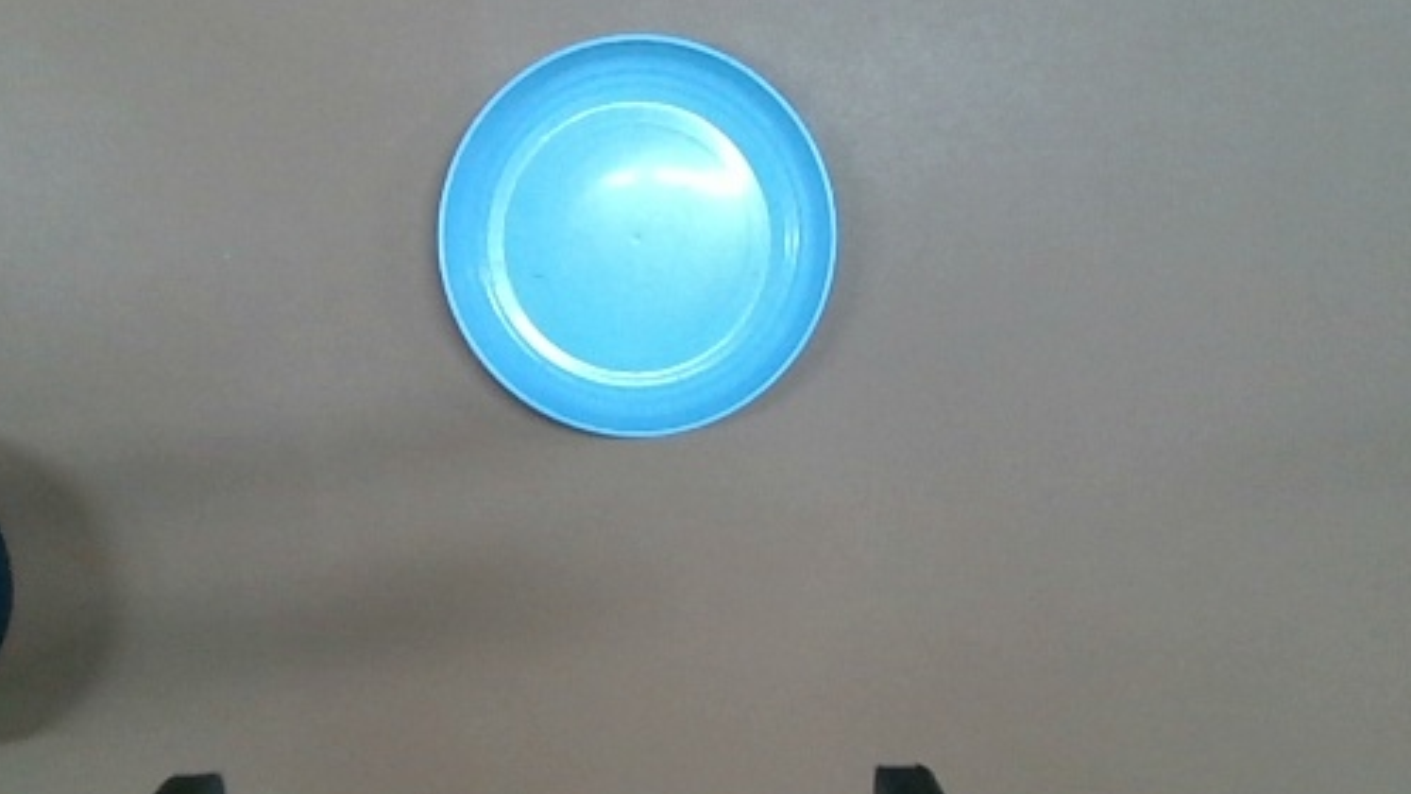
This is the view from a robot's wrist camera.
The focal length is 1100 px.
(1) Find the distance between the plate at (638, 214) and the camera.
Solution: Roughly 22.0 inches.
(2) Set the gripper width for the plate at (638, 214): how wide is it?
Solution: Roughly 7.7 inches.
